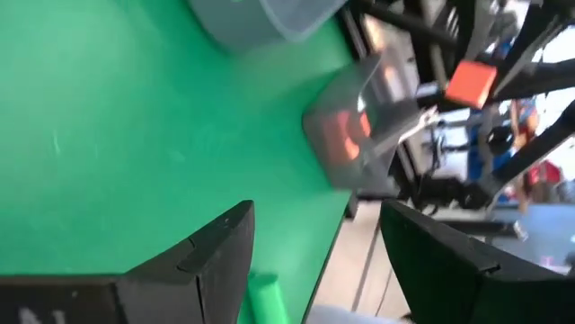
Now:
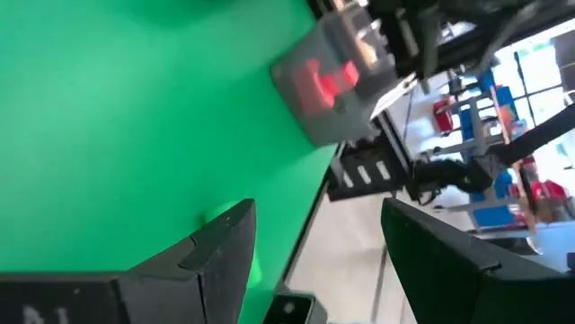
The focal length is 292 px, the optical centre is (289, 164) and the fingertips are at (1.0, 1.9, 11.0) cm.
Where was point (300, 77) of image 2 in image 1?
[329, 129]
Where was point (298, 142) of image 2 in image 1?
[321, 185]
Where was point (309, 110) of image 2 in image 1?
[334, 159]
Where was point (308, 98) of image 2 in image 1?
[334, 148]
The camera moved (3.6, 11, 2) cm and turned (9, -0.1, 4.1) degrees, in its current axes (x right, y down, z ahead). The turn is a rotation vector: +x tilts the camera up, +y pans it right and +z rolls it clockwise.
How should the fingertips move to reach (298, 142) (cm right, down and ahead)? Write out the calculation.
Same point in image 1: (321, 185)
Lens distortion: small
Without the rotation = (321, 185) rotated by (-9, 0.1, -4.1) degrees = (325, 230)
Parallax in y = 230 − 142 = 88 px
Pixels from centre = 230 − 164 = 66 px
Depth = (focal length × move down − pixels from centre × move ahead) / parallax = (292 × 11 − 66 × 2) / 88 = (3212 − 132) / 88 = 3080 / 88 = 35.0 cm
Right of the camera = (x − centre x) × depth / focal length = (298 − 289) × 35.0 / 292 = 1.1 cm
Down from the camera = (y − centre y) × depth / focal length = (142 − 164) × 35.0 / 292 = -2.6 cm
Offset = (right, down, depth) − fingertips = (1.1, -2.6, 35.0) − (1.0, 1.9, 11.0) = (0.1, -4.5, 24.0) cm
Between the fingers? no
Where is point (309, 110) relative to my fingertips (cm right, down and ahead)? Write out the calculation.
Same point in image 1: (334, 159)
Lens distortion: small
Without the rotation = (334, 159) rotated by (-9, 0.1, -4.1) degrees = (336, 202)
Parallax in y = 202 − 110 = 92 px
Pixels from centre = 202 − 164 = 38 px
Depth = (focal length × move down − pixels from centre × move ahead) / parallax = (292 × 11 − 38 × 2) / 92 = (3212 − 76) / 92 = 3136 / 92 = 34.1 cm
Right of the camera = (x − centre x) × depth / focal length = (309 − 289) × 34.1 / 292 = 2.3 cm
Down from the camera = (y − centre y) × depth / focal length = (110 − 164) × 34.1 / 292 = -6.3 cm
Offset = (right, down, depth) − fingertips = (2.3, -6.3, 34.1) − (1.0, 1.9, 11.0) = (1.3, -8.2, 23.1) cm
Between the fingers? no
